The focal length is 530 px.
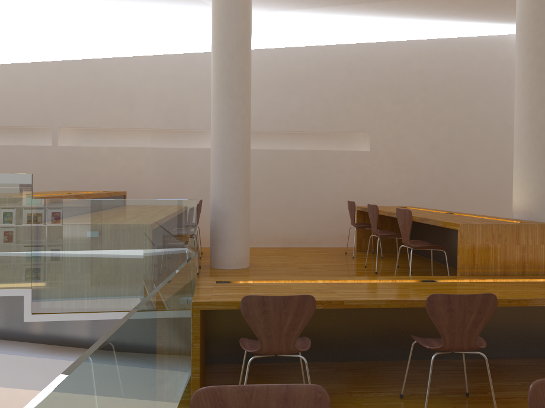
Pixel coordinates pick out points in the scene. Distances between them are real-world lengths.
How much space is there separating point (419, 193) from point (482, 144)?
46.2 inches

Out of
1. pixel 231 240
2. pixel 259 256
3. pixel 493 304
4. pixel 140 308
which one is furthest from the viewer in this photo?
pixel 259 256

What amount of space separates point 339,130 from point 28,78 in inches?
169

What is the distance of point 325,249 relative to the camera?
286 inches

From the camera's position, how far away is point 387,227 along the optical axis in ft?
23.0

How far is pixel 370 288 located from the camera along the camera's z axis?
3.33 m

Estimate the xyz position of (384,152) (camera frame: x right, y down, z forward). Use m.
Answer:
(1.60, -0.74, 7.50)

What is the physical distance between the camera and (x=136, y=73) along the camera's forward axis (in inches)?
283

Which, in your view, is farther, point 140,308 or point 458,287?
point 458,287

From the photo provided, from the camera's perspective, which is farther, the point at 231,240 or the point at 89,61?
the point at 89,61

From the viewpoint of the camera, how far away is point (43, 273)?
11.6ft

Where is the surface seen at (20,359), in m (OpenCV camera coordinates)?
(-1.67, 1.03, 3.50)

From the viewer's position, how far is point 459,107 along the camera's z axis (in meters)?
7.57

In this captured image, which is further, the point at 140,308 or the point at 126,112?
the point at 126,112

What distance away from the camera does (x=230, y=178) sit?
5442mm

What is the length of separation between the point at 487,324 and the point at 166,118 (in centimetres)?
500

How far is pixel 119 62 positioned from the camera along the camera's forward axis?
715cm

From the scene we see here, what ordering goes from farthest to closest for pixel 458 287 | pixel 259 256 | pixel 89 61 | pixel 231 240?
1. pixel 89 61
2. pixel 259 256
3. pixel 231 240
4. pixel 458 287

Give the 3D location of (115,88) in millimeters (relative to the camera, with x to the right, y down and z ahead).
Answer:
(-2149, -1575, 7161)

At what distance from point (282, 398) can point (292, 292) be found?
1703 millimetres

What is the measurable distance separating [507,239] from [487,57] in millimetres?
4605

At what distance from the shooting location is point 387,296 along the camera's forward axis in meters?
3.10

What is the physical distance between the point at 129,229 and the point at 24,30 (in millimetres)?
4993
